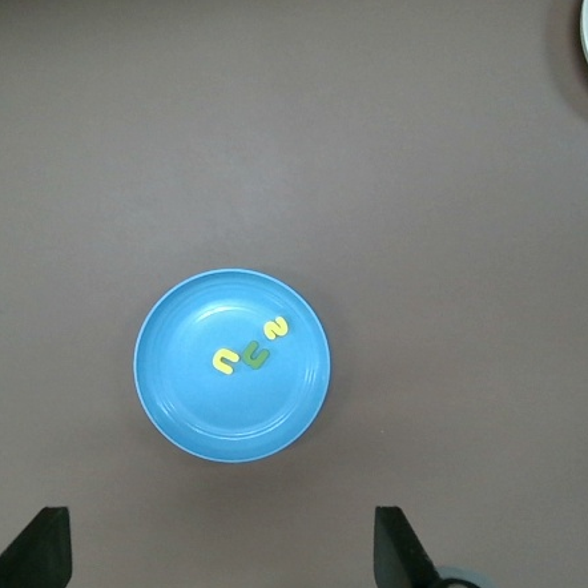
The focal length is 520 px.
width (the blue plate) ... 19.7 cm
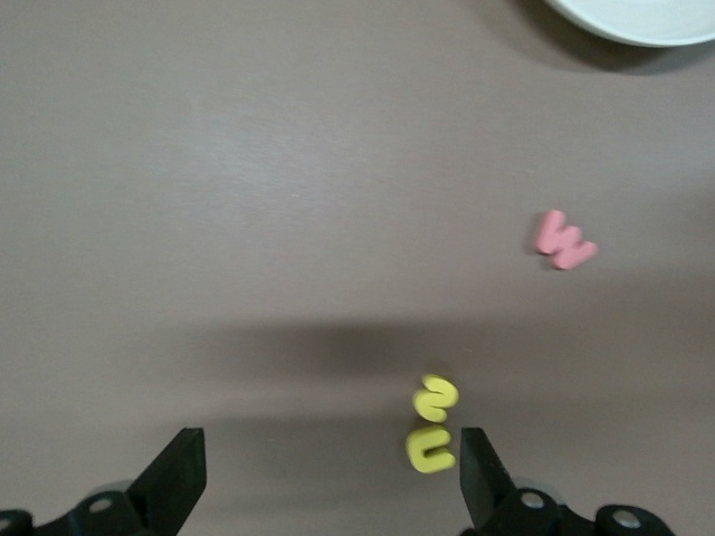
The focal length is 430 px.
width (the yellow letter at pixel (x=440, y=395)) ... 2.0 cm
